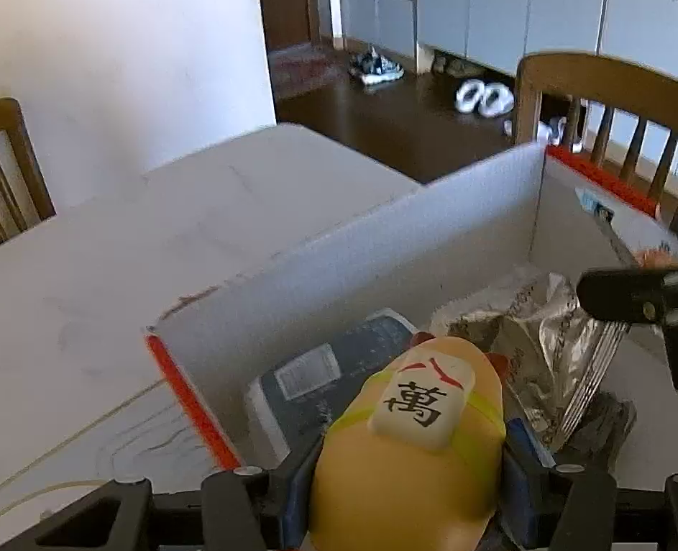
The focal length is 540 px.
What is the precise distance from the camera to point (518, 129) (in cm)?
80.2

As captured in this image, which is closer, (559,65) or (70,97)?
(559,65)

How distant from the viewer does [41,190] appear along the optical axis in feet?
3.389

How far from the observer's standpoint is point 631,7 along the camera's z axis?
1496 millimetres

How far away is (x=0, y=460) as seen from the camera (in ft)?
1.052

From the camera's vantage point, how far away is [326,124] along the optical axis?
7.504 ft

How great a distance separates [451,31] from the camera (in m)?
2.299

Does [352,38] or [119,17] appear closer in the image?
[119,17]

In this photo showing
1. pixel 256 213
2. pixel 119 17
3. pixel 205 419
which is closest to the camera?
pixel 205 419

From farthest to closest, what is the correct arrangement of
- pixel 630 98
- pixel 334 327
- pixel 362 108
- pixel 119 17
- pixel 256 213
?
pixel 362 108 > pixel 119 17 > pixel 630 98 > pixel 256 213 > pixel 334 327

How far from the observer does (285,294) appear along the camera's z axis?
286 millimetres

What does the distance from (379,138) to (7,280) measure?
6.076 ft

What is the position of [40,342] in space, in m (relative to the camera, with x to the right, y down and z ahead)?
(-0.255, 0.051, 0.404)

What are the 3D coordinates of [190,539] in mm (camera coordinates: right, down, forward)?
(-29, 49, 90)

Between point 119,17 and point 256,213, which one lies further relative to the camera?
point 119,17

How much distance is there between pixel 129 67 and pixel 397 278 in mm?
1028

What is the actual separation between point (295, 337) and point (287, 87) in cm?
253.6

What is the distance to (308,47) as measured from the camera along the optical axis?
3049 mm

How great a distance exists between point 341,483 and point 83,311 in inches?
15.36

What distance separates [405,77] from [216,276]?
2.461 m

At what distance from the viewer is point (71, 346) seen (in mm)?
398

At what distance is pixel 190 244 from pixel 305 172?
0.143 metres

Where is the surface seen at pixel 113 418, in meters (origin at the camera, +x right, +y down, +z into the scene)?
(-0.159, 0.096, 0.344)
